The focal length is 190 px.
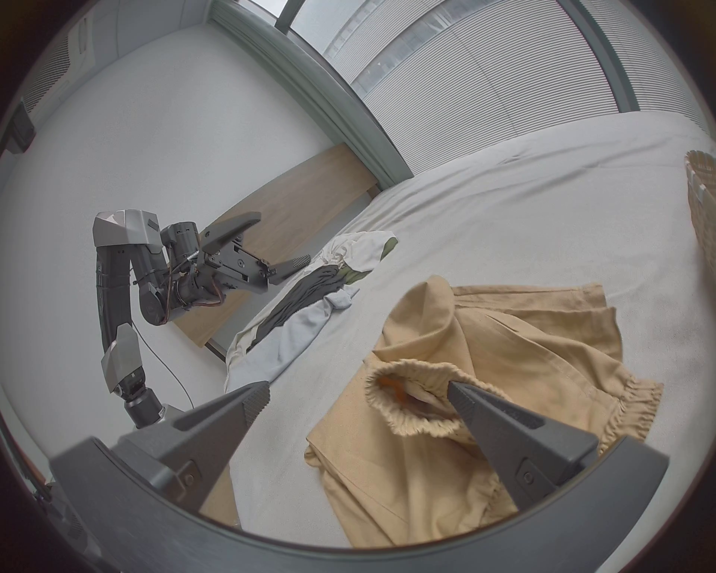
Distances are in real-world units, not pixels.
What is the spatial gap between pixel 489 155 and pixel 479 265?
69.4 centimetres

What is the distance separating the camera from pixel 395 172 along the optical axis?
1176 millimetres

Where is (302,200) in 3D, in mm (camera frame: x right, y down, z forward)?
(-311, -490, 1026)

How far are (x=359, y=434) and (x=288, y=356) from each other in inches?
11.48

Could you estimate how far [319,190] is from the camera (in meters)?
1.08

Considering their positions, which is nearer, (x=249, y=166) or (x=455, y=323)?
(x=455, y=323)

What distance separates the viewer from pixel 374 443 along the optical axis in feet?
0.39

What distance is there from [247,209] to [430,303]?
40.62 inches

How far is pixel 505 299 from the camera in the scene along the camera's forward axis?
176 millimetres

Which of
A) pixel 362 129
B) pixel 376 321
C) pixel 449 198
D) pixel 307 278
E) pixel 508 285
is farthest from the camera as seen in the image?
pixel 362 129

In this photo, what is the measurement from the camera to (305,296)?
0.50 m

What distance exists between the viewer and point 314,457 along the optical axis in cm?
14.3

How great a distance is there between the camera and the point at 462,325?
0.495 ft

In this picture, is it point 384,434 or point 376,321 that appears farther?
point 376,321

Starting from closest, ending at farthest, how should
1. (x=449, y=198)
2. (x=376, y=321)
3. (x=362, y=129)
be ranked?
(x=376, y=321), (x=449, y=198), (x=362, y=129)

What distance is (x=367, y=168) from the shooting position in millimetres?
1270

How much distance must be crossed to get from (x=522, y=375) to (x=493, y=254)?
189 millimetres

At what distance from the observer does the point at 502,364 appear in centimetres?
11.3

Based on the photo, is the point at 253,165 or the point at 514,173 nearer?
the point at 514,173

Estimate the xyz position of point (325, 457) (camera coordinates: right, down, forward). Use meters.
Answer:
(-0.026, 0.139, 0.125)

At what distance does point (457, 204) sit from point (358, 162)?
3.583 ft

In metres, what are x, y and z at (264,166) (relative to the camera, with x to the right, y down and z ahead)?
(-0.553, -0.716, 0.975)
